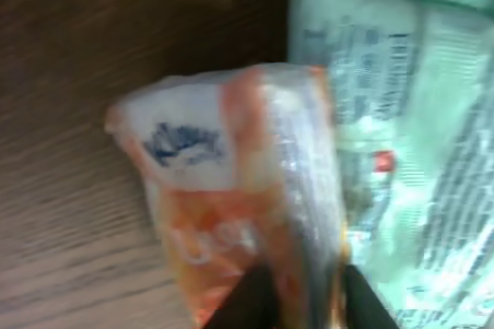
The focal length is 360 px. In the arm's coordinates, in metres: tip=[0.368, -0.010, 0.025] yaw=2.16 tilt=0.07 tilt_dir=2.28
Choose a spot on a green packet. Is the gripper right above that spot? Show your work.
Green packet: at (472, 74)
Where the gripper would land: (297, 285)
Offset right in the picture ≈ 0.042 m
Offset up in the picture ≈ 0.054 m
Picture right, in the arm's axes = (cos(yaw), sin(yaw)) = (cos(2.16), sin(2.16)) = (-0.556, 0.831)
Picture up, in the arm's axes = (-sin(yaw), cos(yaw)) = (-0.831, -0.556)
Move = offset right × picture right + offset up × picture up = 0.042 × (-0.556, 0.831) + 0.054 × (-0.831, -0.556) = (-0.068, 0.005) m
Target = tip + move = (0.368, -0.010) + (-0.068, 0.005) = (0.300, -0.005) m
Distance to move = √((-0.068)² + 0.005²) = 0.068 m
Lined up (within 0.02 m)? 0.068 ≥ 0.02, so no
